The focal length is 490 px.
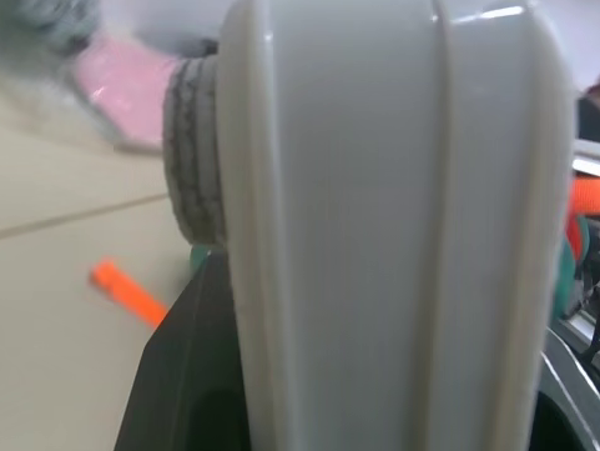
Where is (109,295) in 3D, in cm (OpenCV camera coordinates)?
(-14.0, 5.1, 35.6)

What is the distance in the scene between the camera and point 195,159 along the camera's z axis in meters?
0.061

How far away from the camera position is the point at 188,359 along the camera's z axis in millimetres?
62

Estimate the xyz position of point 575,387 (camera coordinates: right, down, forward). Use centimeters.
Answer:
(3.7, 2.2, 6.8)

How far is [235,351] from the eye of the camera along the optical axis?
0.064 m

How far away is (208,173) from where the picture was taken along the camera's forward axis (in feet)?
0.198

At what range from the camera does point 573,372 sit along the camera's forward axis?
69 millimetres

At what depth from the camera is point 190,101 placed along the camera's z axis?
0.060 m

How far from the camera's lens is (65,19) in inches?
20.26

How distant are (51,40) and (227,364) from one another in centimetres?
57.3

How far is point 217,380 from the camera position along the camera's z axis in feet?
0.199

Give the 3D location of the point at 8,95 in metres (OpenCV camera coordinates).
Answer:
(-0.287, -0.128, 0.460)

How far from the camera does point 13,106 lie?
0.453 metres
